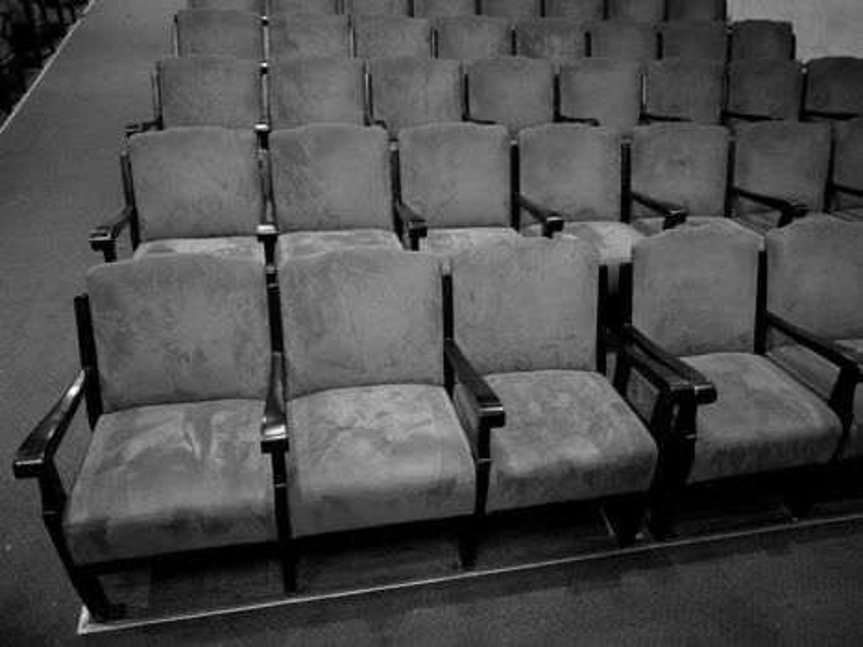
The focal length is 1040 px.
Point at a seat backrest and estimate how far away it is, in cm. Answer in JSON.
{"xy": [180, 329], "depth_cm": 313.5}
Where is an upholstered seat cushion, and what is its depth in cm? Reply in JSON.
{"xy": [170, 483], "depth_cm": 283.8}
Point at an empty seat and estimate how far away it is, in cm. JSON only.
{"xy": [316, 91], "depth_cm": 466.0}
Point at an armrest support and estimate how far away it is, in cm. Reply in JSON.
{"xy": [662, 209], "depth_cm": 406.2}
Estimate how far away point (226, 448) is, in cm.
294.8
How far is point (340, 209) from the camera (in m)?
4.008
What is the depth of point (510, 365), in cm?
335.4
